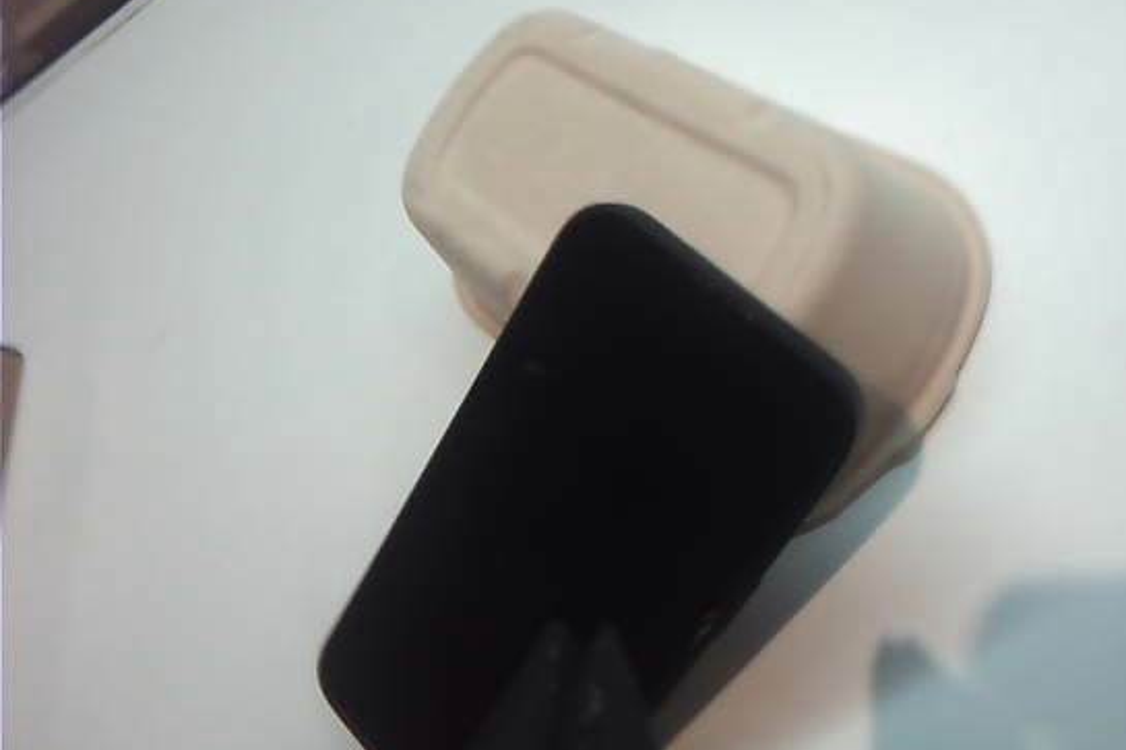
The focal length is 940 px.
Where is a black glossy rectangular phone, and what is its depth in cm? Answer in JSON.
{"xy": [649, 432], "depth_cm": 20.5}
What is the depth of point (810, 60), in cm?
29.1
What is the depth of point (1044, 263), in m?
0.232
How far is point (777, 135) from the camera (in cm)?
22.3
